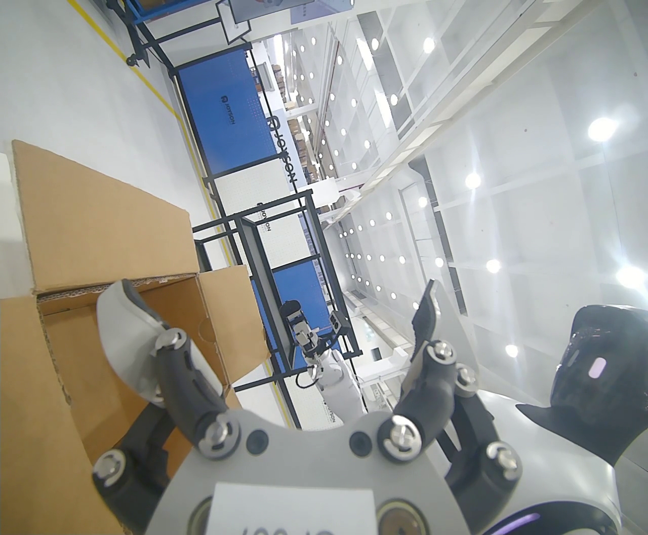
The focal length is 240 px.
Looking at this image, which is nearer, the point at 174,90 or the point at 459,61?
the point at 174,90

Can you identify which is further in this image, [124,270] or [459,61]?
[459,61]

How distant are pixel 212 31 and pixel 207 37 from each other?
102mm

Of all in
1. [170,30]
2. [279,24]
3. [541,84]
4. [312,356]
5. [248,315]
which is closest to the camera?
[248,315]

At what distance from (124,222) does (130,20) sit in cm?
305.7

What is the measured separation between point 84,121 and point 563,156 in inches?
227.20

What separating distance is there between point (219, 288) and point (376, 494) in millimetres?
492

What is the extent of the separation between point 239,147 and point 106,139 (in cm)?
181.1

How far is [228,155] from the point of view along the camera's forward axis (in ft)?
10.087

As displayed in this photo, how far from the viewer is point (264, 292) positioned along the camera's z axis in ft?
3.693

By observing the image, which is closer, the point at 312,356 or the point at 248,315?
the point at 248,315

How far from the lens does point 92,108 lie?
55.38 inches

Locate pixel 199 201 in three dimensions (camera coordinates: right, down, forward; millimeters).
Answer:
(-1249, -796, 2724)

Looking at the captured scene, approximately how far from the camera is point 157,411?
0.268 feet

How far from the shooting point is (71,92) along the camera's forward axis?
1242mm

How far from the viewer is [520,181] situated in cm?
393.8

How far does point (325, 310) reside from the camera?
3.307 metres

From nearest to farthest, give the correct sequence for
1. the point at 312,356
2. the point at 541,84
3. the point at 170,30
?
the point at 312,356, the point at 170,30, the point at 541,84

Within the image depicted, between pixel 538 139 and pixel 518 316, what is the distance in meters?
3.097

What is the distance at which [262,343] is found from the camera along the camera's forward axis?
565 millimetres

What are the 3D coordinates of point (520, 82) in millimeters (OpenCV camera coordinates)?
(3542, -3182, 3694)

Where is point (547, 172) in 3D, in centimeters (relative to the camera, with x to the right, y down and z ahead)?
(379.9, -159.3, 361.3)

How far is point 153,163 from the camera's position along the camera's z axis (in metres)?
1.960
